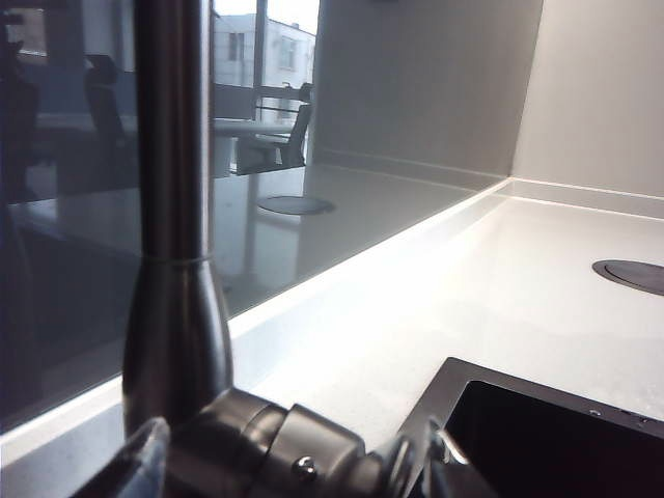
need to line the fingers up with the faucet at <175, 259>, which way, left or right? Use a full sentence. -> In this image, the faucet at <175, 259> sits on the gripper's left.
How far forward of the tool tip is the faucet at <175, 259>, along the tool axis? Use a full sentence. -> Moving straight along its axis, the tool tip reaches the level of the faucet at <175, 259> after 0.073 m.
